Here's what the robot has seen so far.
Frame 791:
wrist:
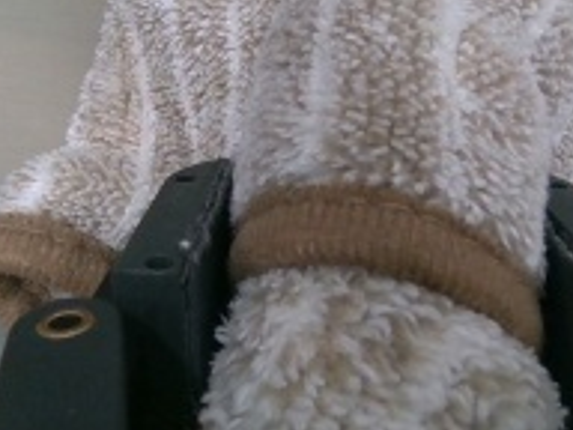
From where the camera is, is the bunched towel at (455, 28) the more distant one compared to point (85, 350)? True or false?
True

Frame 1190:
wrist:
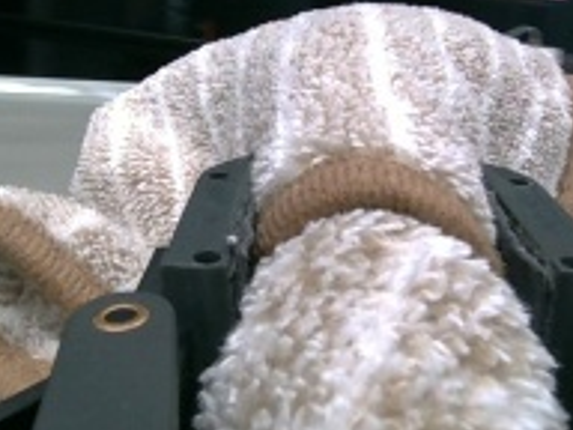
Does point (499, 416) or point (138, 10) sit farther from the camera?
I'd go with point (138, 10).

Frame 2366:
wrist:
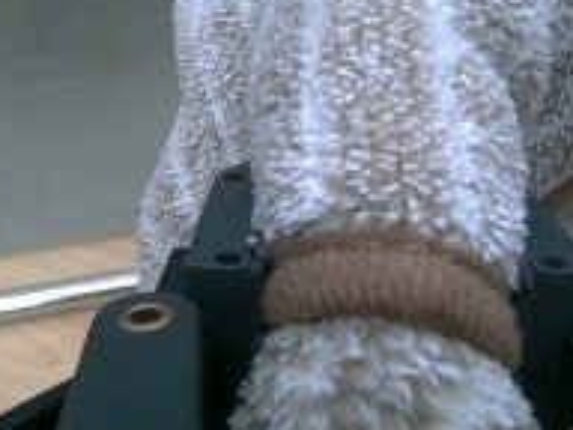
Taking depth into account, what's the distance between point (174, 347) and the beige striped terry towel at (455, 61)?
About 5.2 cm.

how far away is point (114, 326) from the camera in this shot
The camera is 7.2 cm from point (114, 326).

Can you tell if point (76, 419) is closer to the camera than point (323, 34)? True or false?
True

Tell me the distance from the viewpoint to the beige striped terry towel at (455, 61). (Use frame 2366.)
Estimated at 8.6 cm.

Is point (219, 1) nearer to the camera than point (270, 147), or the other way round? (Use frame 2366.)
Going with point (270, 147).

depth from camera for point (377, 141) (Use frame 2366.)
Its depth is about 8.1 cm.

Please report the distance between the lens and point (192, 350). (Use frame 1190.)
Roughly 8.2 cm from the viewpoint.

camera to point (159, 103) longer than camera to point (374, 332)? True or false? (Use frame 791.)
True

